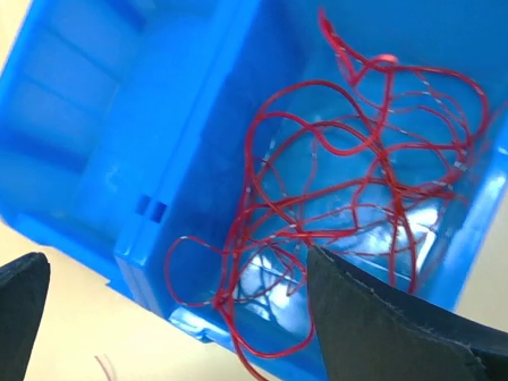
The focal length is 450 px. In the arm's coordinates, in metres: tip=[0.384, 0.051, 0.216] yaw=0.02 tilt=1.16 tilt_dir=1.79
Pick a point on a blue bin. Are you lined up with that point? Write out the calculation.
Blue bin: at (160, 34)
Going straight down, the gripper lands at: (294, 288)
Offset right in the image ≈ -0.098 m
Offset up in the image ≈ 0.220 m
Image right, in the arm's axes = (cos(yaw), sin(yaw)) = (cos(0.02), sin(0.02)) = (1.000, 0.020)
Image up, in the arm's axes = (-sin(yaw), cos(yaw)) = (-0.020, 1.000)
Move = offset right × image right + offset up × image up = -0.098 × (1.000, 0.020) + 0.220 × (-0.020, 1.000) = (-0.102, 0.218) m
New position = tip + move = (0.384, 0.051) + (-0.102, 0.218) = (0.282, 0.269) m
Length of the move = √((-0.102)² + 0.218²) = 0.241 m
Lined up (within 0.02 m)? 0.241 ≥ 0.02, so no
